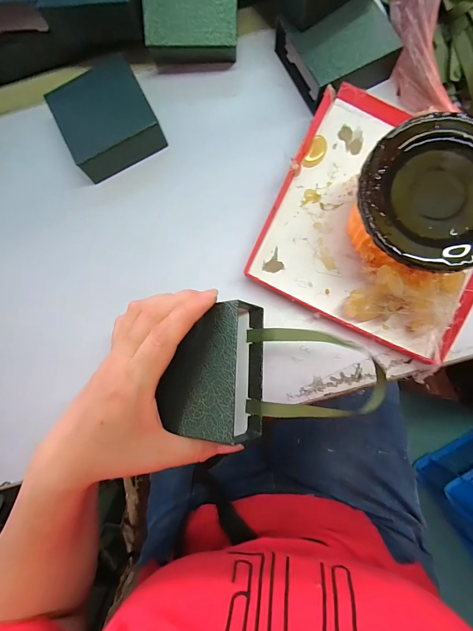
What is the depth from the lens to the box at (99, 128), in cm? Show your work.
Edge pixels: (82, 74), (130, 166)
Real span parallel to the image plane ~ 11.1 cm
Span in pixels = sqrt((130 - 82)**2 + (166 - 74)**2) = 104 px
Focal length ~ 310 px
Distance from the camera = focal length * real span / span in pixels = 310 * 11.1 / 104 = 33.1 cm
